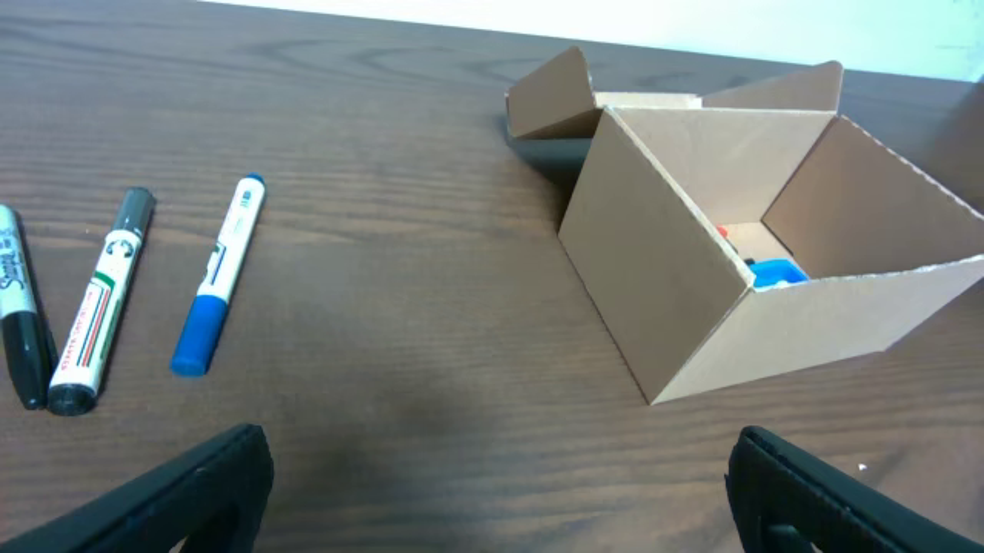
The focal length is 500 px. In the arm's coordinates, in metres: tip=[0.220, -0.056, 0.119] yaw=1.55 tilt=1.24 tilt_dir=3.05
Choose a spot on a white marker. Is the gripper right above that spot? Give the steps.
White marker: pixel (209, 306)
Where the gripper would land: below the image
Offset right in the image ≈ -0.117 m
Offset up in the image ≈ 0.117 m
Image right, in the arm's axes = (cos(yaw), sin(yaw)) = (cos(1.55), sin(1.55)) = (0.021, 1.000)
Image up, in the arm's axes = (-sin(yaw), cos(yaw)) = (-1.000, 0.021)
Move = offset right * image right + offset up * image up = -0.117 * (0.021, 1.000) + 0.117 * (-1.000, 0.021) = (-0.119, -0.115) m
Target = tip + move = (0.220, -0.056) + (-0.119, -0.115) = (0.101, -0.171) m
Length of the move = sqrt((-0.119)^2 + (-0.115)^2) = 0.165 m
Lined up (within 0.02 m)? 0.165 >= 0.02, so no
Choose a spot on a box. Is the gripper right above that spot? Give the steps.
Box: pixel (777, 174)
Where the gripper would land: below the image
Offset right in the image ≈ 0.231 m
Offset up in the image ≈ 0.273 m
Image right, in the arm's axes = (cos(yaw), sin(yaw)) = (cos(1.55), sin(1.55)) = (0.021, 1.000)
Image up, in the arm's axes = (-sin(yaw), cos(yaw)) = (-1.000, 0.021)
Move = offset right * image right + offset up * image up = 0.231 * (0.021, 1.000) + 0.273 * (-1.000, 0.021) = (-0.268, 0.237) m
Target = tip + move = (0.220, -0.056) + (-0.268, 0.237) = (-0.048, 0.181) m
Length of the move = sqrt((-0.268)^2 + 0.237^2) = 0.358 m
Lined up (within 0.02 m)? 0.358 >= 0.02, so no
